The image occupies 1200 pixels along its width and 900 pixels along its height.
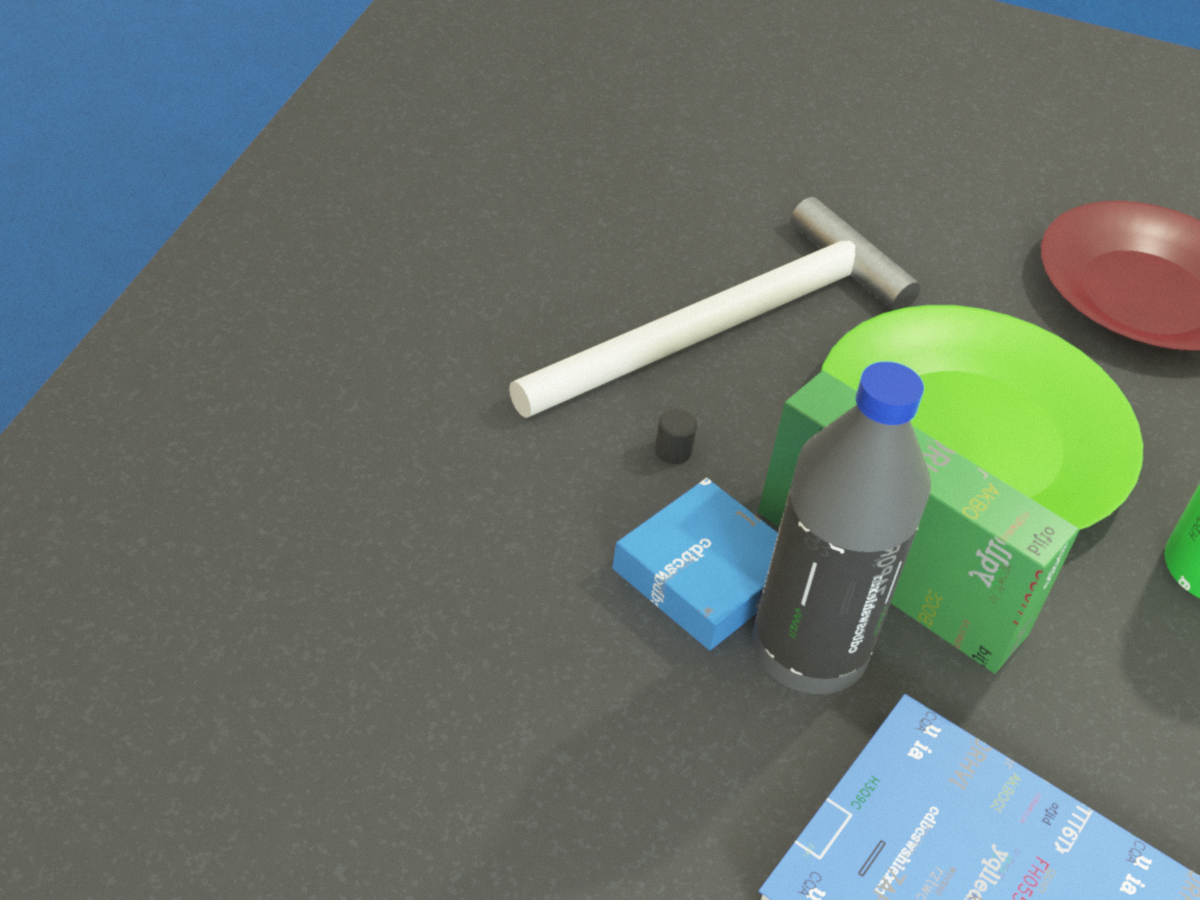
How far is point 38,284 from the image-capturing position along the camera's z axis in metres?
1.941

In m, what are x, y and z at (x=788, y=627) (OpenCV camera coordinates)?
(0.101, 0.095, 0.821)

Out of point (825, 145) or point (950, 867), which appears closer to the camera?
point (950, 867)

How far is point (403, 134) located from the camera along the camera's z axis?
1175mm

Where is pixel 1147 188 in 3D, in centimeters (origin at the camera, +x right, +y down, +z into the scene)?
(43.4, -20.7, 120.9)

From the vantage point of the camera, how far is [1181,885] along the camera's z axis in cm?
76.1

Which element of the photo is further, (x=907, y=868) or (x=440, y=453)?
(x=440, y=453)

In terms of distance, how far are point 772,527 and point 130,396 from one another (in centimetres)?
41.0

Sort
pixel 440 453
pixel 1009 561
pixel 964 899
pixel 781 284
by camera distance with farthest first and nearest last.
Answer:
1. pixel 781 284
2. pixel 440 453
3. pixel 1009 561
4. pixel 964 899

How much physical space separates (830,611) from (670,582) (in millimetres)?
105

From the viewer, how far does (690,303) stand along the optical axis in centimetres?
106.8

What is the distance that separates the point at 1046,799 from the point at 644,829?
208 mm

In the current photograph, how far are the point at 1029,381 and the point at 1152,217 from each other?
21.8cm

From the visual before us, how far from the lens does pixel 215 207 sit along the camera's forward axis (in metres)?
1.096

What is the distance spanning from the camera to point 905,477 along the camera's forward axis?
74.0 cm

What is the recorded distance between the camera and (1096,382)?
101.7cm

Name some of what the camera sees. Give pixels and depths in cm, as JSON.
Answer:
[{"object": "cylinder", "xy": [675, 436], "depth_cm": 94.2}, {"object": "box", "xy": [700, 562], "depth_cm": 87.5}]

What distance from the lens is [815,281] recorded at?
1.069m
